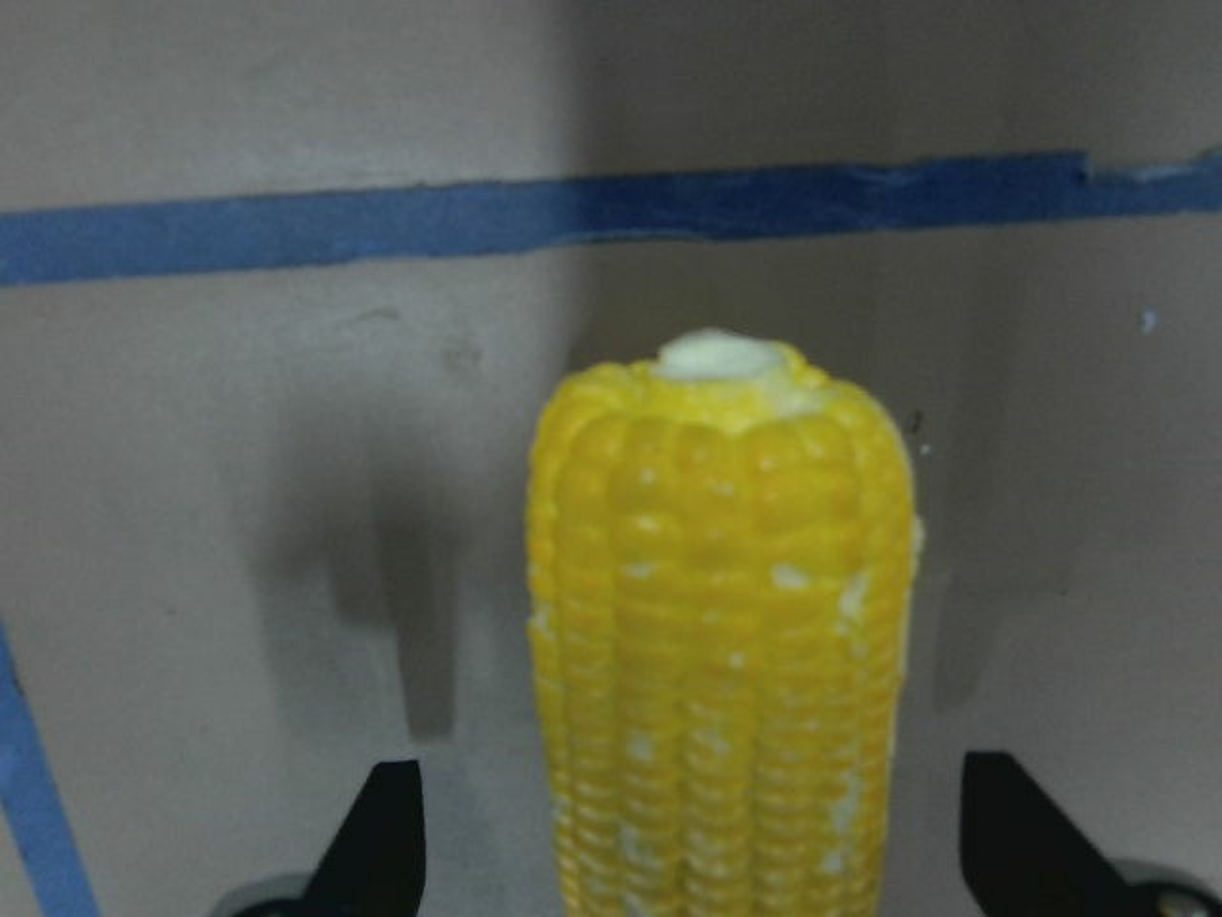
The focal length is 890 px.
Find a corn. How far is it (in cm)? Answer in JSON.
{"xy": [722, 524], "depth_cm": 9.7}
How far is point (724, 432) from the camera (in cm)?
10.0
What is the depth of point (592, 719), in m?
0.108
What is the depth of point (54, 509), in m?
0.135
